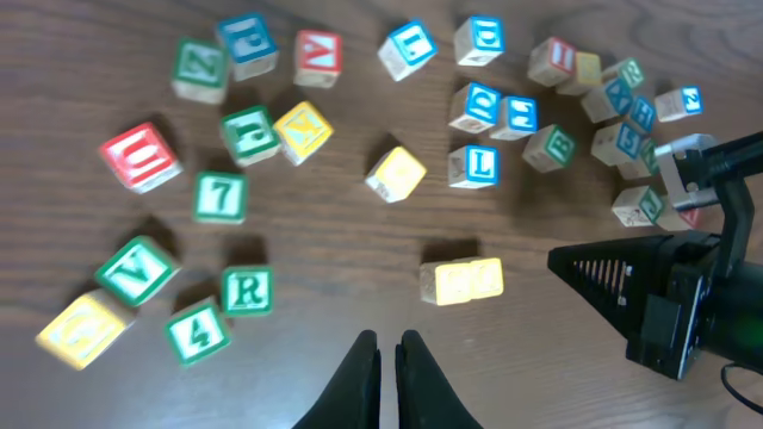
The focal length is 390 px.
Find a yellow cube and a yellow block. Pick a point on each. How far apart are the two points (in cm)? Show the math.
Yellow cube: at (303, 129), depth ≈ 27.0 cm
Yellow block: at (451, 273), depth ≈ 30.1 cm
Gap across the image ≈ 15.1 cm
Depth gap = 30.1 − 27.0 = 3.1 cm
Total distance = √(gap across the image² + depth gap²) = √(15.1² + 3.1²) = 15.4 cm
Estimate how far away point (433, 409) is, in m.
0.06
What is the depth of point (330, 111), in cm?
31.0
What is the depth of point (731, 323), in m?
0.20
